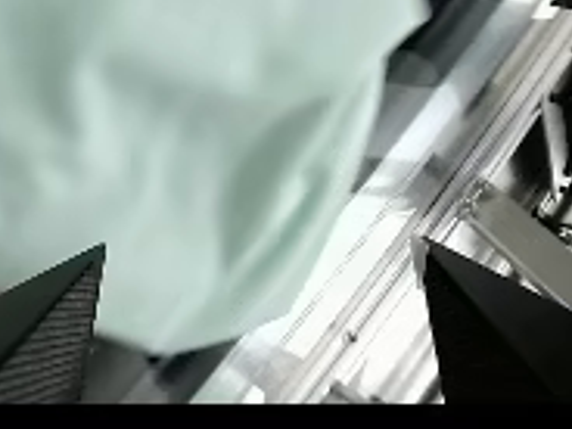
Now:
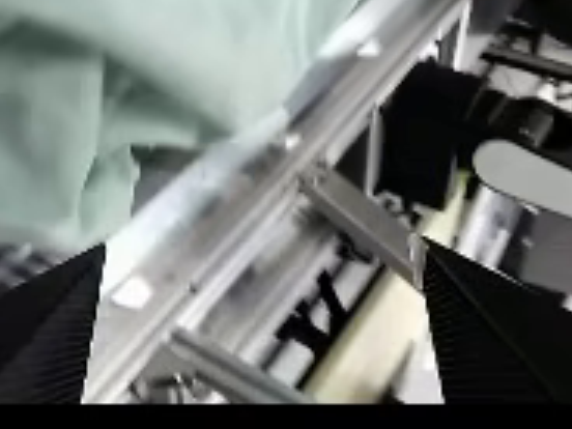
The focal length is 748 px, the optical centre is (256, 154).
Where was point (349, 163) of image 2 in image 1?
[524, 155]
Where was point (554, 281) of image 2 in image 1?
out of view
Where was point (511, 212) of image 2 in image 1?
out of view
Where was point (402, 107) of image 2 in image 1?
out of view
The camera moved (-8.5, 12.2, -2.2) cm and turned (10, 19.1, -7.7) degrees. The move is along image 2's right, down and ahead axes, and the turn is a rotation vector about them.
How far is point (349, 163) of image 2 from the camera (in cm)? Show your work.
In image 1: (524, 155)
Lens distortion: small
Corrected for the turn = (524, 155) rotated by (-10, -19.1, 7.7) degrees = (255, 302)
Disparity in y = 302 - 163 = 139 px
Pixels from centre = 302 - 154 = 148 px
Depth = (focal length · move down - pixels from centre · move ahead) / disparity = (748 · 12.2 - 148 · (-2.2)) / 139 = (9125.6 - (-325.6)) / 139 = 9451.2 / 139 = 68.0 cm
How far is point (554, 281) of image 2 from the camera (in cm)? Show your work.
In image 1: out of view, so can't triangulate
Estimated depth ≈ 183.6 cm
